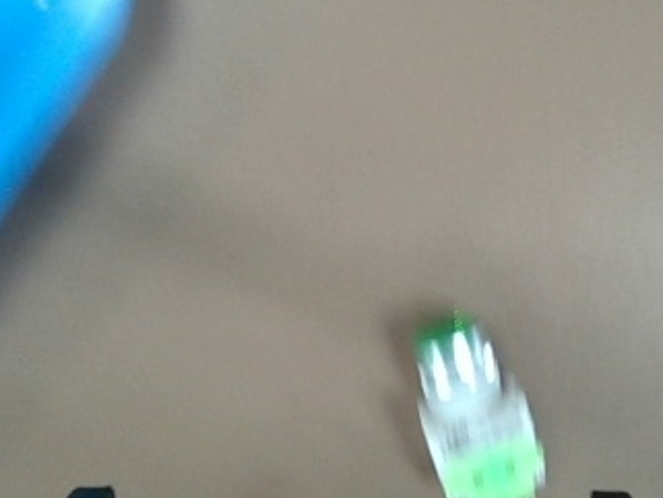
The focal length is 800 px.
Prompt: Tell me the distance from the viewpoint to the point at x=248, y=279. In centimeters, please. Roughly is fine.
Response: 29 cm

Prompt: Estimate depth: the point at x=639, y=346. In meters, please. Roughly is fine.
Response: 0.30 m

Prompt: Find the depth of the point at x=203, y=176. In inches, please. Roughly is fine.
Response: 11 in

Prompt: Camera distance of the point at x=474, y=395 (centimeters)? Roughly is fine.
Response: 27 cm

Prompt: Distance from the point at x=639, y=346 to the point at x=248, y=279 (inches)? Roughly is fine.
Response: 6 in

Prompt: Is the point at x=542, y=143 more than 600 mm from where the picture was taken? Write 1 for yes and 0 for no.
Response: 0

